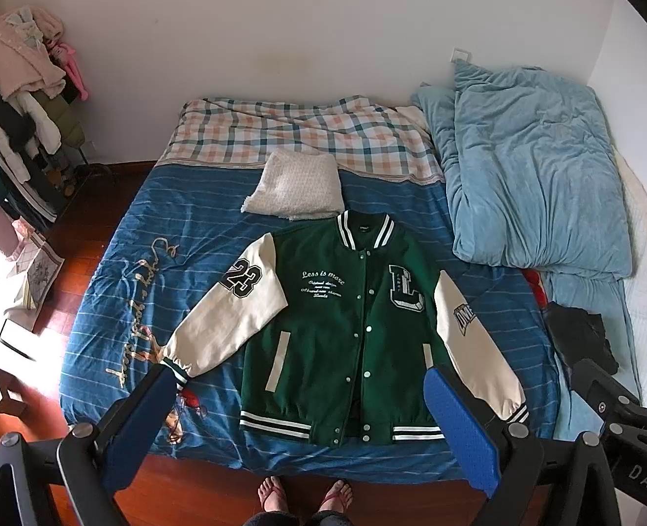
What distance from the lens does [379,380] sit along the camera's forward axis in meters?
0.594

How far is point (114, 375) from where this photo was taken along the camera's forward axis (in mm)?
549

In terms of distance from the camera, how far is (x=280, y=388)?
1.894 ft

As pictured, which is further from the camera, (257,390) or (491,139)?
(491,139)

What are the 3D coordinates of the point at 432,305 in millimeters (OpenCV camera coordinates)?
(275, 103, 723)

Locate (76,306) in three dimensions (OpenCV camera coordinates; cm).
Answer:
(-119.4, 20.3, 109.4)

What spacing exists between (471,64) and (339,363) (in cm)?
124.6

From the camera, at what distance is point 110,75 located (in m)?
1.025

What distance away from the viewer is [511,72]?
88.9 cm

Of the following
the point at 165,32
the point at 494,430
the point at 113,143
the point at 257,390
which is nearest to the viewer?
the point at 494,430

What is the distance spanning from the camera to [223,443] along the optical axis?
518 mm

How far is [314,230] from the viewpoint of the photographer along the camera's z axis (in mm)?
837

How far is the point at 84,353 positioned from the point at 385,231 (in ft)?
2.913

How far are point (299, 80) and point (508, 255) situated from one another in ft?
3.489

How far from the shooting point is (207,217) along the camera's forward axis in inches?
33.54

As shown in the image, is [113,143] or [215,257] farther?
[113,143]

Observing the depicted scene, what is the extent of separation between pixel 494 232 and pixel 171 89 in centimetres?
148.3

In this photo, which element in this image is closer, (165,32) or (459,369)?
(459,369)

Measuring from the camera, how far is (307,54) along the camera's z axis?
1029 millimetres

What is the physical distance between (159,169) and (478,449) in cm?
116.2

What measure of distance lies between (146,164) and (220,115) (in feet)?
2.514

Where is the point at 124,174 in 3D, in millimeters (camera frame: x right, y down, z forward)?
(-1264, -591, 1574)

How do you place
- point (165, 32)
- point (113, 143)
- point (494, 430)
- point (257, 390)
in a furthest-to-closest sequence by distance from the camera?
point (113, 143), point (165, 32), point (257, 390), point (494, 430)
